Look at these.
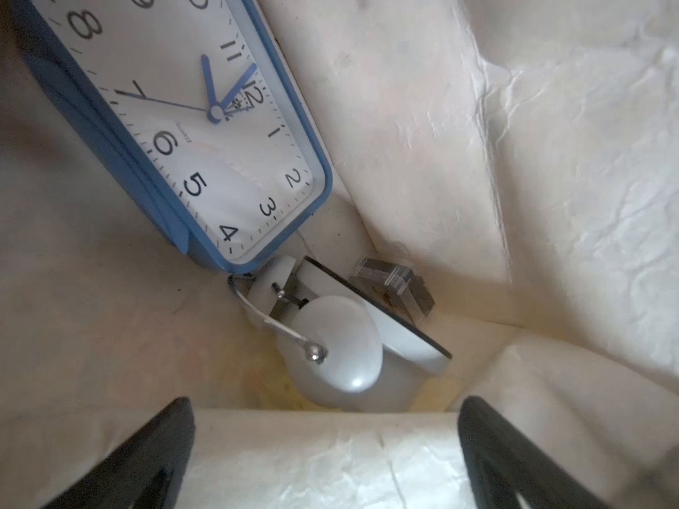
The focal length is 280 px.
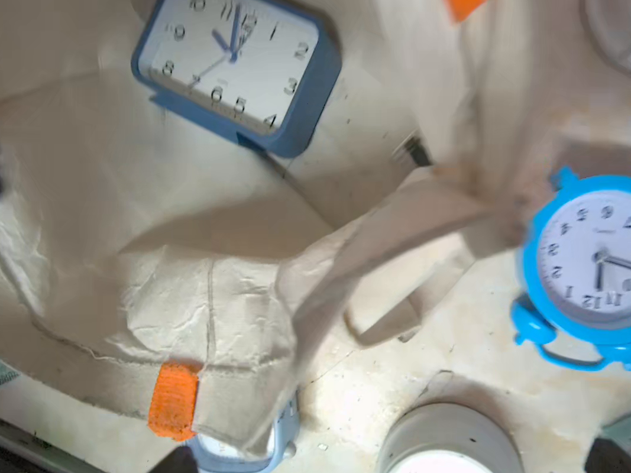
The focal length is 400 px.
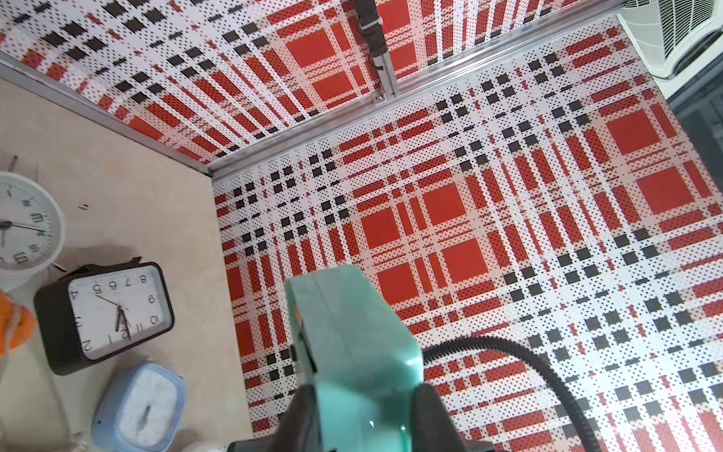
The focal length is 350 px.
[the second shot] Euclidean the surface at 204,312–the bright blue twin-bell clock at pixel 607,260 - 251 millimetres
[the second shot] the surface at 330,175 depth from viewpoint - 333 millimetres
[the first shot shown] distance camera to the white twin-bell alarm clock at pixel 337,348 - 131 millimetres
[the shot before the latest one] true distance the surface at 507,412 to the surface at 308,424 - 165 millimetres
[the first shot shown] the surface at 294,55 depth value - 187 millimetres
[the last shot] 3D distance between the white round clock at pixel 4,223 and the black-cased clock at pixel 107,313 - 145 millimetres
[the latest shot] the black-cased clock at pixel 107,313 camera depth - 444 millimetres
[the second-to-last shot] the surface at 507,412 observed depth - 286 millimetres
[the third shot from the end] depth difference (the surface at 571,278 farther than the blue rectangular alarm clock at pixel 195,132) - 33 millimetres
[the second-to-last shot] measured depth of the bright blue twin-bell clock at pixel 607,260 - 235 millimetres
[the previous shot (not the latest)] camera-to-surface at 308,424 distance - 344 millimetres
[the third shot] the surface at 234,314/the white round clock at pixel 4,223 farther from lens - the surface at 234,314
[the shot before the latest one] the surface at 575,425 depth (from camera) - 267 millimetres
